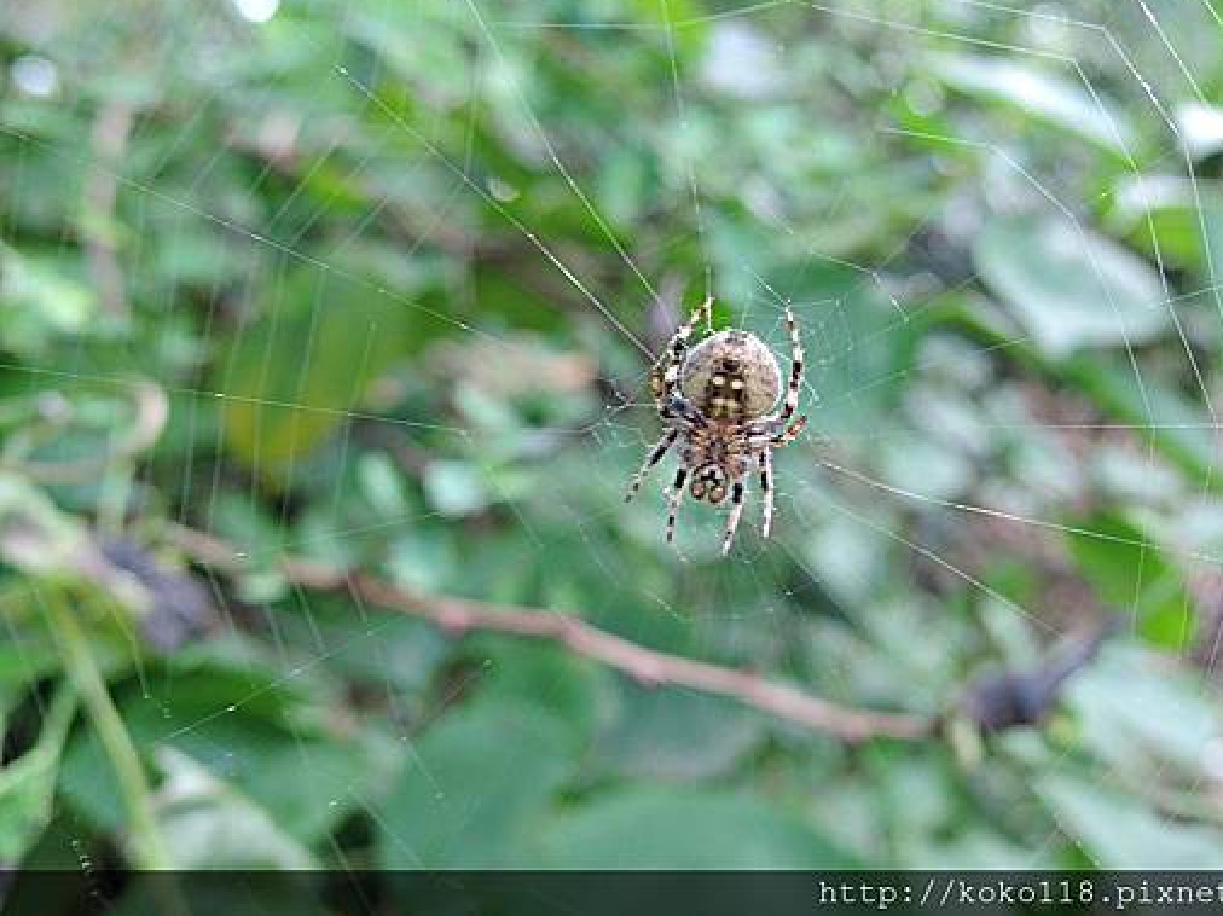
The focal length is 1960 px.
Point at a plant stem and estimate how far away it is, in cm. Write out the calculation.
Pixel: (109, 735)
Endpoints: (54, 593), (163, 868)
Size in the image = sqrt((163 - 54)^2 + (868 - 593)^2) = 296 px
Actual size: about 4.2 cm
Distance from the camera = focal length * actual size / size in the image = 1960 * 4.2 / 296 = 27.8 cm
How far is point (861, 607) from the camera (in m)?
0.36
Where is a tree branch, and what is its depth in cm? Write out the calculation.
Pixel: (588, 648)
Endpoints: (167, 532), (929, 735)
Size in the image = sqrt((929 - 167)^2 + (735 - 532)^2) = 789 px
Actual size: about 12.7 cm
Distance from the camera = focal length * actual size / size in the image = 1960 * 12.7 / 789 = 31.5 cm
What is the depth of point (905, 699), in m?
0.36
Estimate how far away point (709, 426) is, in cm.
39.2
